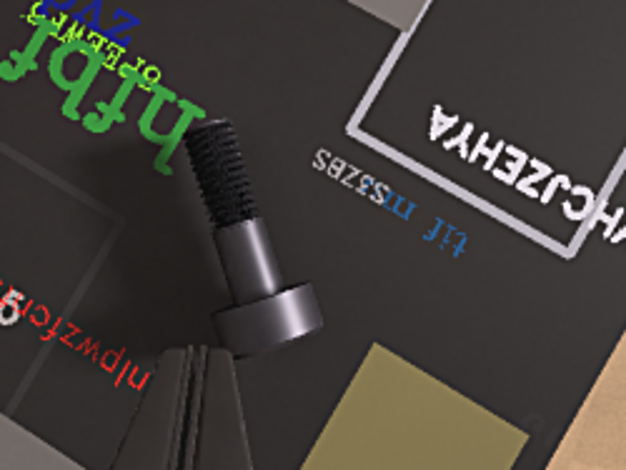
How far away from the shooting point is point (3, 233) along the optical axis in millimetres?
147

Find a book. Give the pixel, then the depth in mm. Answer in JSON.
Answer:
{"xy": [401, 91], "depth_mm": 144}

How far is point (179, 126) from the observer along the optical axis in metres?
0.146

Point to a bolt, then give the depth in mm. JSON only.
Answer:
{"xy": [246, 253], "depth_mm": 131}

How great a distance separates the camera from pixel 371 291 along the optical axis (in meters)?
0.145

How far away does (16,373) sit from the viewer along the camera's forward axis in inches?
5.80

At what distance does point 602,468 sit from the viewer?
15.9 cm

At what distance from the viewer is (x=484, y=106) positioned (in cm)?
14.4

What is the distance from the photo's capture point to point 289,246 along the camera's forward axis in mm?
145

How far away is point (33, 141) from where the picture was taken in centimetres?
14.7
